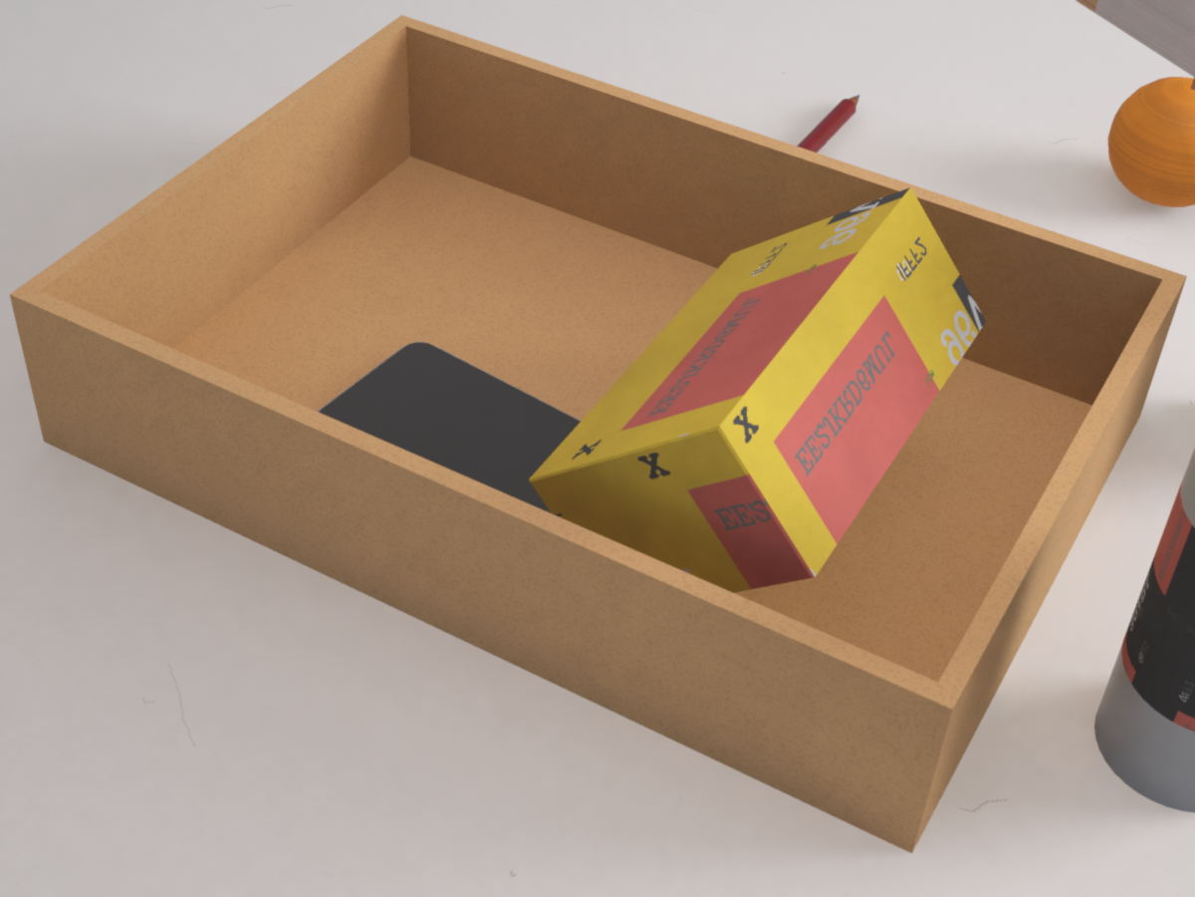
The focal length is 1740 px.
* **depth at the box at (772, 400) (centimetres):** 58.1
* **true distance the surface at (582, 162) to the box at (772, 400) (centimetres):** 26.8
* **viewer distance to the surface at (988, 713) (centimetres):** 62.2
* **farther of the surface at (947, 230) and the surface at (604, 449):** surface at (947, 230)
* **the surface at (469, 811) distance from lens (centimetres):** 58.1
